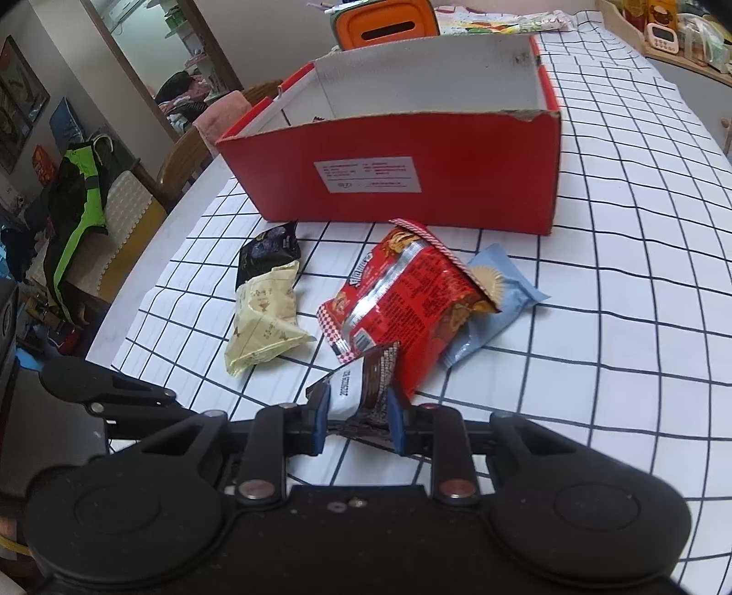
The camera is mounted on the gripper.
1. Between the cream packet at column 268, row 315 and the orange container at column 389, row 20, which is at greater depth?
The orange container is more distant.
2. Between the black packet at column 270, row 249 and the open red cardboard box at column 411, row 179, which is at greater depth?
The black packet is more distant.
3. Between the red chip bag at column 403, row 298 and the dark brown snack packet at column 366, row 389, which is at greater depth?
The red chip bag is more distant.
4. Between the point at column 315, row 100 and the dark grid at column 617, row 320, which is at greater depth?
The point at column 315, row 100 is more distant.
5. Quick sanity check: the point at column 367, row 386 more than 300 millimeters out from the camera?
no
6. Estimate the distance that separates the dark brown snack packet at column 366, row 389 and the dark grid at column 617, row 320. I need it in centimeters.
roughly 17.8 centimeters
